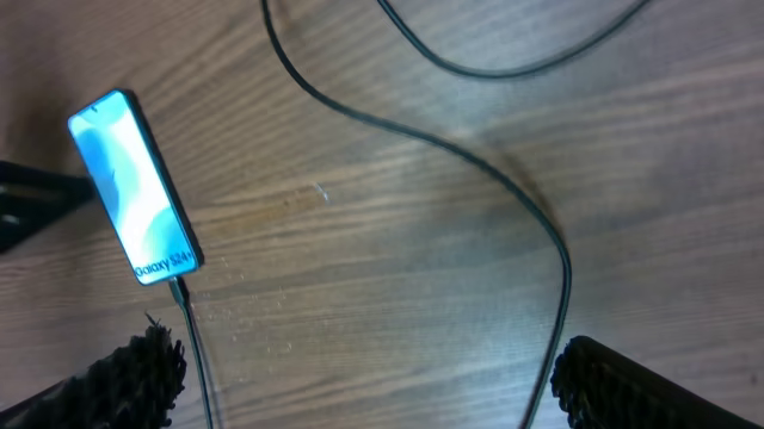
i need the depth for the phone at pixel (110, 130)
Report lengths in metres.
0.314 metres.

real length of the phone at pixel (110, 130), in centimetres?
15.6 centimetres.

